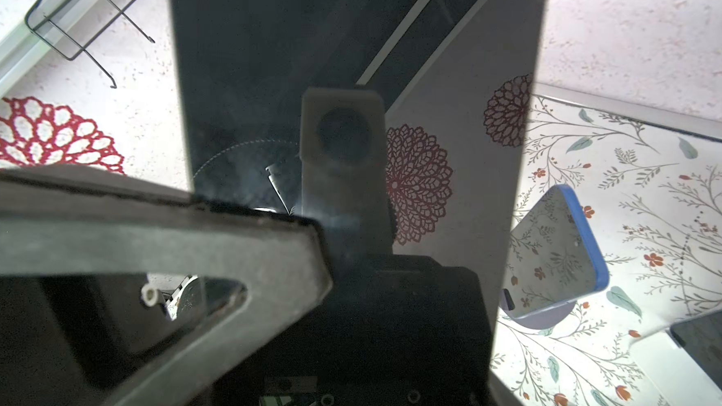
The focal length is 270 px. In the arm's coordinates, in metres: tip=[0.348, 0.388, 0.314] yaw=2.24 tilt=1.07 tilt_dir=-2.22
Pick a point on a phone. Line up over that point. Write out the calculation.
Phone: pixel (555, 264)
Where the gripper would land: (348, 365)
Gap right in the picture ~ 0.105 m
Gap up in the picture ~ 0.065 m
Picture right, in the arm's axes = (cos(yaw), sin(yaw)) = (cos(2.24), sin(2.24)) = (-0.620, 0.784)
Picture up, in the arm's axes = (-sin(yaw), cos(yaw)) = (-0.784, -0.620)
Move = gap right * picture right + gap up * picture up = 0.105 * (-0.620, 0.784) + 0.065 * (-0.784, -0.620) = (-0.116, 0.042) m
Target = tip + move = (0.348, 0.388) + (-0.116, 0.042) = (0.232, 0.430) m
Distance to move = sqrt((-0.116)**2 + 0.042**2) = 0.123 m
Lined up before moving (within 0.02 m)? 0.123 >= 0.02, so no
